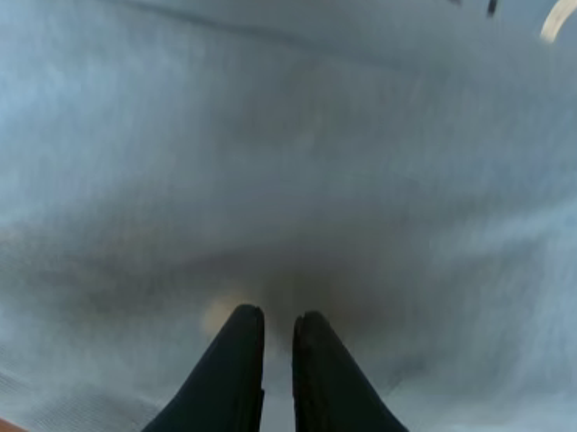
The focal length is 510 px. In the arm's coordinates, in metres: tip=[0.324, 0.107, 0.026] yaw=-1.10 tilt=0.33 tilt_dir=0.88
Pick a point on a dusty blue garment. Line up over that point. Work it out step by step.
Dusty blue garment: pixel (220, 128)
Where the gripper would land: (292, 280)
Offset right in the picture ≈ -0.018 m
Offset up in the picture ≈ 0.036 m
Picture right, in the arm's axes = (cos(yaw), sin(yaw)) = (cos(-1.10), sin(-1.10)) = (0.454, -0.891)
Picture up, in the arm's axes = (-sin(yaw), cos(yaw)) = (0.891, 0.454)
Move = offset right × picture right + offset up × picture up = -0.018 × (0.454, -0.891) + 0.036 × (0.891, 0.454) = (0.024, 0.032) m
New position = tip + move = (0.324, 0.107) + (0.024, 0.032) = (0.348, 0.139) m
Distance to move = √(0.024² + 0.032²) = 0.040 m
Lined up already (within 0.02 m)? 0.040 ≥ 0.02, so no
